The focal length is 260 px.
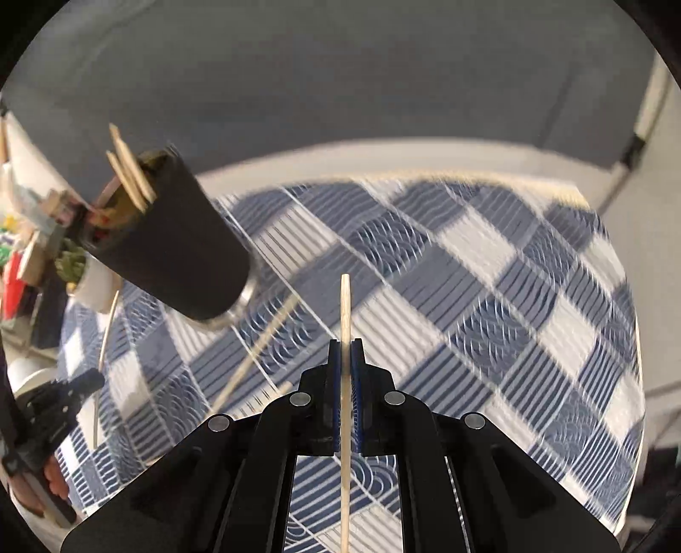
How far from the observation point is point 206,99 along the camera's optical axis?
0.822 ft

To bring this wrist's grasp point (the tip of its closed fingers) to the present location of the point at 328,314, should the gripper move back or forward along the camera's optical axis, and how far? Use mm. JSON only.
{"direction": "forward", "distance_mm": 121}

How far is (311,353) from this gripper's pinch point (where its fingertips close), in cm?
11.4

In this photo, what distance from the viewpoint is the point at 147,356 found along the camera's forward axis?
0.839 feet

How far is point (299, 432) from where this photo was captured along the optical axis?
0.071 meters

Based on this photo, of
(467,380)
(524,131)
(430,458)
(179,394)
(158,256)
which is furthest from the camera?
(524,131)

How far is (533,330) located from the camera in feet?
0.689

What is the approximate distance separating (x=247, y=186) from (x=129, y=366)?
30.5 cm

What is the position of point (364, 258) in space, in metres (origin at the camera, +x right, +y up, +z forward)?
(0.025, 0.026, 0.270)

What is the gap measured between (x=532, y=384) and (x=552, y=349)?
0.045 m

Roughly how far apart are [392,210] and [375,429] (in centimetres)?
25.9

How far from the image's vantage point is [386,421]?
0.074m

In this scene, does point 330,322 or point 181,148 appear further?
point 181,148

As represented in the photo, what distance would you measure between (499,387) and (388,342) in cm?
11.7

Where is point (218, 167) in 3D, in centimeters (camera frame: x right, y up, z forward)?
(-20.0, 19.0, 36.9)

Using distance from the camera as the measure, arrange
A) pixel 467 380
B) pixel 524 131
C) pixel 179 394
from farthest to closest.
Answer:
pixel 524 131 → pixel 179 394 → pixel 467 380

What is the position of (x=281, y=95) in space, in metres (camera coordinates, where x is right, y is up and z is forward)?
(-0.075, 0.239, 0.264)

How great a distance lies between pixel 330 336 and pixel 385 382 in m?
0.153

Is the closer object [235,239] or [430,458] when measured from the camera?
[430,458]

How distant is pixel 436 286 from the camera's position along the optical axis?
246mm

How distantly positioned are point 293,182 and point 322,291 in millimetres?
167

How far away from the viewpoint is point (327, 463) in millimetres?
190

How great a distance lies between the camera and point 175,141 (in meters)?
0.303

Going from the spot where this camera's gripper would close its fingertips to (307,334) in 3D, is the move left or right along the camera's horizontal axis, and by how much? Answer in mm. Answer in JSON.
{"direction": "left", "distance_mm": 32}

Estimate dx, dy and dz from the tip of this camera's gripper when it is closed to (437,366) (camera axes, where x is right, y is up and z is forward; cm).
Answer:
(8.6, -3.8, 8.6)

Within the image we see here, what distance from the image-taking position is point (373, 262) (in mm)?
267

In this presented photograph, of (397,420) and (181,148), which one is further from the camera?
(181,148)
